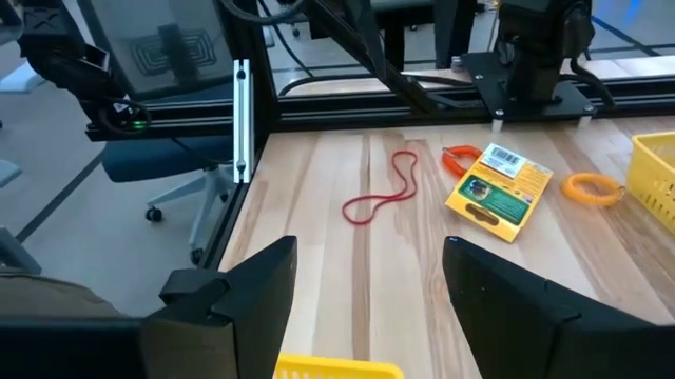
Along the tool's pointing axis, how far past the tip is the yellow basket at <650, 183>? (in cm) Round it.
Approximately 20 cm
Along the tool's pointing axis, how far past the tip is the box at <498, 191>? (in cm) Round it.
Approximately 22 cm
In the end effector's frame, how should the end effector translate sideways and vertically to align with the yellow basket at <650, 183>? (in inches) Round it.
11 in to the right, then 2 in down
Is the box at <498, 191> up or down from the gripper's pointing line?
Down
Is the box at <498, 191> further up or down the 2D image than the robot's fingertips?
Up
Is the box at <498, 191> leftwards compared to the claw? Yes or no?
No
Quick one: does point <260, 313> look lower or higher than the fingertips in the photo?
Lower
